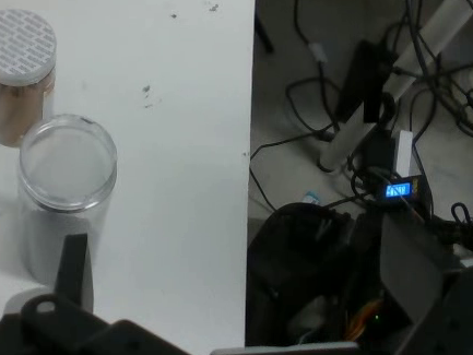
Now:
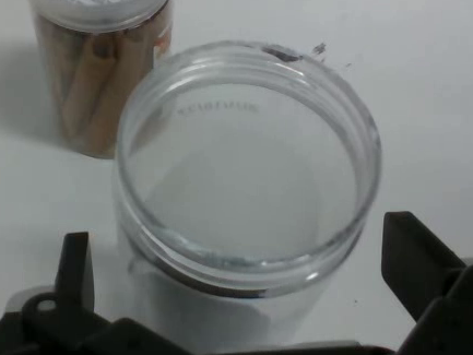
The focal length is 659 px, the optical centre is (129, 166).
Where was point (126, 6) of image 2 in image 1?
[29, 75]
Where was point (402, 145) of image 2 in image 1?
[183, 150]
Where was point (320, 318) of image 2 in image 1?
[125, 242]
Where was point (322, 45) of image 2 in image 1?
[148, 86]
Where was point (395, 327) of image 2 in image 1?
[164, 247]
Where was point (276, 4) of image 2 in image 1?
[124, 59]
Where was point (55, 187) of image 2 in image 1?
out of view
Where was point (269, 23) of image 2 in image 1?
[118, 70]
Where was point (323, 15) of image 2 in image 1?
[151, 68]
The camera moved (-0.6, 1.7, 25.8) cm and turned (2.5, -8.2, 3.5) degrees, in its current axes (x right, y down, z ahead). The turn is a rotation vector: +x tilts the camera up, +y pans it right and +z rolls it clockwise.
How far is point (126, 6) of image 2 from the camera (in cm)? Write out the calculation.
Match in image 1: (29, 75)
Lens distortion: small
Without the rotation = (29, 75) rotated by (-2.5, 8.2, -3.5) degrees = (120, 108)
Parallax in y = 108 − 6 = 102 px
Pixels from centre = 108 − 166 = -58 px
Depth = (focal length × move down − pixels from centre × move ahead) / parallax = (659 × 1.7 − (-58) × 25.8) / 102 = (1120.3 − (-1496.4)) / 102 = 2616.7 / 102 = 25.7 cm
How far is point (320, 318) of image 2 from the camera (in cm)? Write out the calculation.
Match in image 1: (125, 242)
Lens distortion: small
Without the rotation = (125, 242) rotated by (-2.5, 8.2, -3.5) degrees = (226, 269)
Parallax in x = 226 − 320 = -94 px
Pixels from centre = 226 − 129 = 97 px
Depth = (focal length × move right − pixels from centre × move ahead) / parallax = (659 × (-0.6) − 97 × 25.8) / (-94) = (-395.4 − 2502.6) / (-94) = -2898 / (-94) = 30.8 cm
